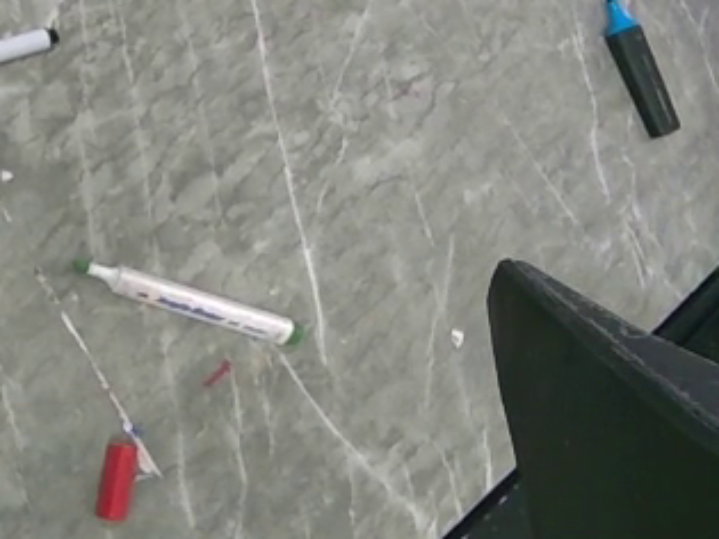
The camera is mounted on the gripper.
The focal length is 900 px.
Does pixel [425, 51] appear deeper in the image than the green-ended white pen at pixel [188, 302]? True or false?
True

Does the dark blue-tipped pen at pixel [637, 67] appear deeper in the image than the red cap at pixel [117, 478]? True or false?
True

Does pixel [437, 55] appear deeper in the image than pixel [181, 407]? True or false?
True

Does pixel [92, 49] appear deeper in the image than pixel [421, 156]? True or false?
False

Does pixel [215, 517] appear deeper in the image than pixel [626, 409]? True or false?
True

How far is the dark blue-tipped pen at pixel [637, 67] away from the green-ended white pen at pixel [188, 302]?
Close to 34.9 centimetres.

